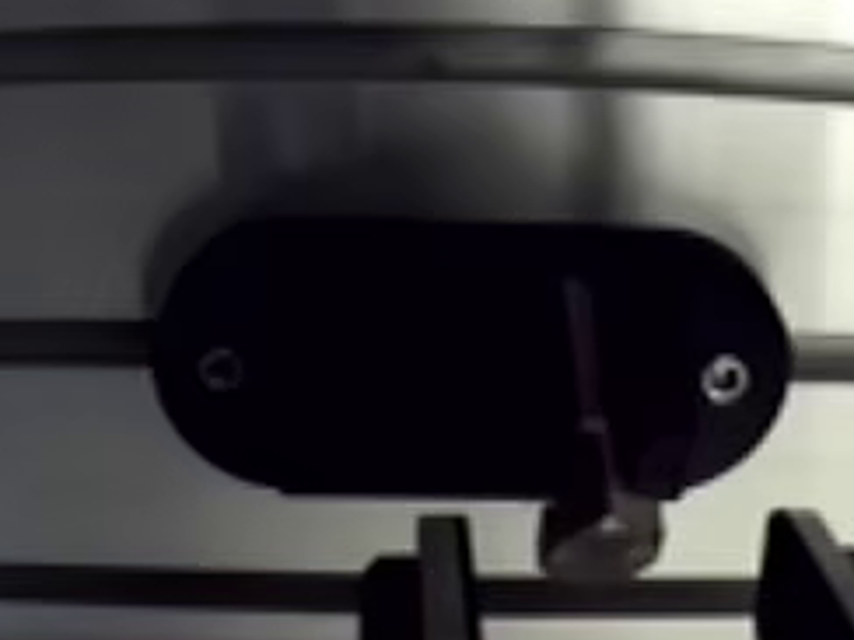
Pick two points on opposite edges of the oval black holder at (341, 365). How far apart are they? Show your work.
Real span ≈ 10.4 cm
Edge pixels: (151, 363), (784, 386)
Span in pixels = √((784 − 151)² + (386 − 363)²) = 633 px
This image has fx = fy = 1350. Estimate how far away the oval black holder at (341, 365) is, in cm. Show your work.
Depth = focal length × real span ÷ span in pixels = 1350 × 10.4 ÷ 633 = 22.2 cm
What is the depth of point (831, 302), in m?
0.218
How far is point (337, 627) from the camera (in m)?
0.252
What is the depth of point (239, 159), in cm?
20.9
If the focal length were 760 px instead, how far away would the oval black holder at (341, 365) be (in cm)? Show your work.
Depth = focal length × real span ÷ span in pixels = 760 × 10.4 ÷ 633 = 12.5 cm
